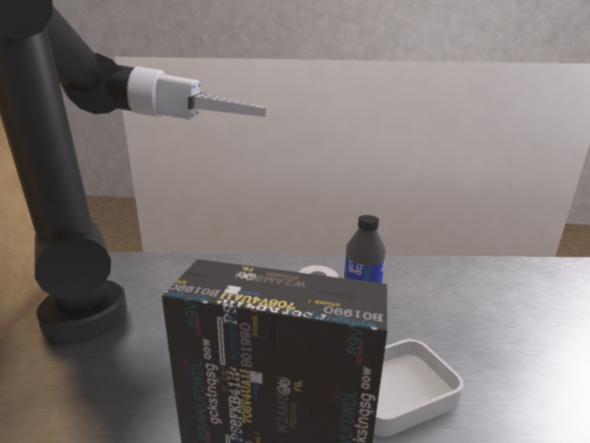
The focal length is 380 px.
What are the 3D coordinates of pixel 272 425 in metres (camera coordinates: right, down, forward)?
(-0.017, 0.159, 0.301)

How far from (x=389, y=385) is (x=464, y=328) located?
18.0 centimetres

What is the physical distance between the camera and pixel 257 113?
617 mm

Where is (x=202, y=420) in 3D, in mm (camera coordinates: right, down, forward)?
(-76, 163, 317)

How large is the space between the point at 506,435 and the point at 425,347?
122 mm

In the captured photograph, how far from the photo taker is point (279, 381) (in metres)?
0.282

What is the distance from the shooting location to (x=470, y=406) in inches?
17.61

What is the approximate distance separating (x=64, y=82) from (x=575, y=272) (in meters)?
0.931

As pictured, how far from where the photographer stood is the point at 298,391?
0.281m

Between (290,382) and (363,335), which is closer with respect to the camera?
(363,335)

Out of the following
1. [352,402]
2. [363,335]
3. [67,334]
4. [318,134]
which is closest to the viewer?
[363,335]

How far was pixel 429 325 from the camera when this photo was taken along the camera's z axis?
581 millimetres

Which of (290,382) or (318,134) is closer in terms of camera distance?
(290,382)

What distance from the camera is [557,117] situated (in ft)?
3.133

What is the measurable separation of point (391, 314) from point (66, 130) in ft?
1.712

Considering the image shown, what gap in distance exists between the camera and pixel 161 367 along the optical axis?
19.38 inches

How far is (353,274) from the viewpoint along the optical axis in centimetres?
57.4
